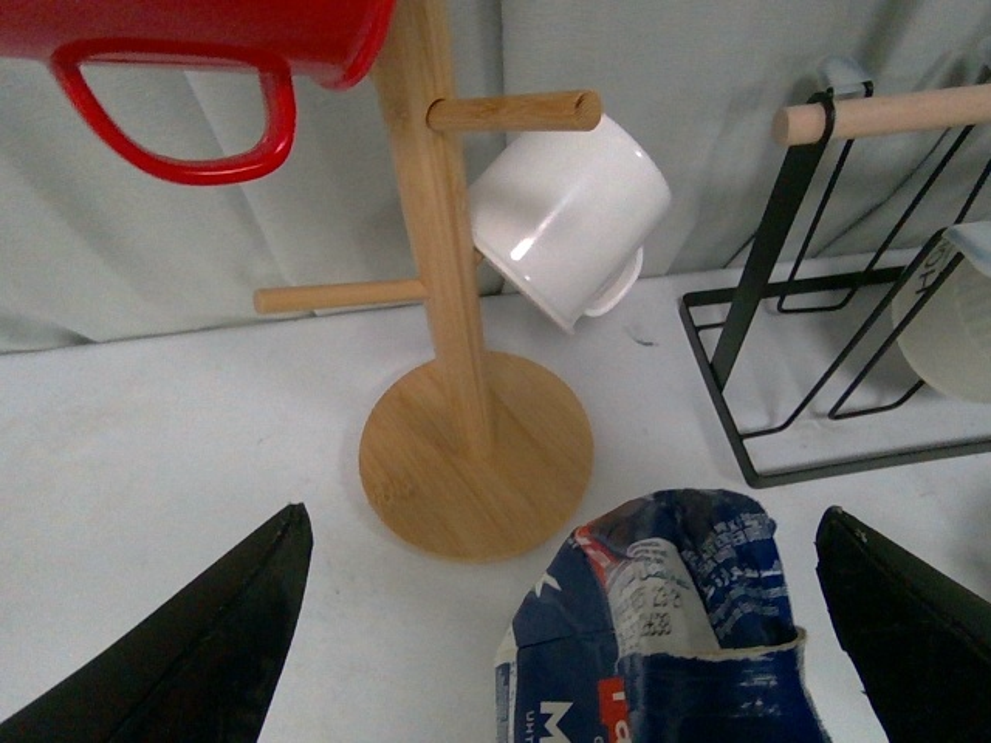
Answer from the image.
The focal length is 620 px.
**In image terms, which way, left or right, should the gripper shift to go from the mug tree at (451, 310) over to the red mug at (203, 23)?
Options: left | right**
left

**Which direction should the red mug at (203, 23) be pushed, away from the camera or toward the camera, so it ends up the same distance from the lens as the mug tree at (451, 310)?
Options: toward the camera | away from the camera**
away from the camera

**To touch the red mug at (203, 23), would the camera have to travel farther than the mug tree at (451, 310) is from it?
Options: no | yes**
no

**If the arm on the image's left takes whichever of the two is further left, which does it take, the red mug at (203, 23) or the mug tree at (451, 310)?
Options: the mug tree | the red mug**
the red mug

